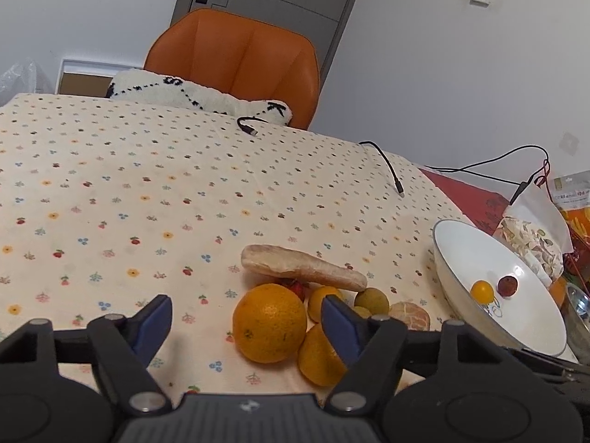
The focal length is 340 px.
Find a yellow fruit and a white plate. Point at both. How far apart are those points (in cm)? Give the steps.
Yellow fruit: pixel (269, 318), depth ≈ 16.9 cm
White plate: pixel (468, 256), depth ≈ 34.9 cm
Offset across the image ≈ 25.3 cm
Depth offset = 34.9 - 16.9 = 18.0 cm
Total distance = √(offset across the image² + depth offset²) = √(25.3² + 18.0²) = 31.0 cm
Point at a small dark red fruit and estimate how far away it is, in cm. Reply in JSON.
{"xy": [506, 287], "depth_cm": 31.0}
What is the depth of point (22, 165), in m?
0.264
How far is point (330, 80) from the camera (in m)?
1.757
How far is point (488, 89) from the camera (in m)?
0.873
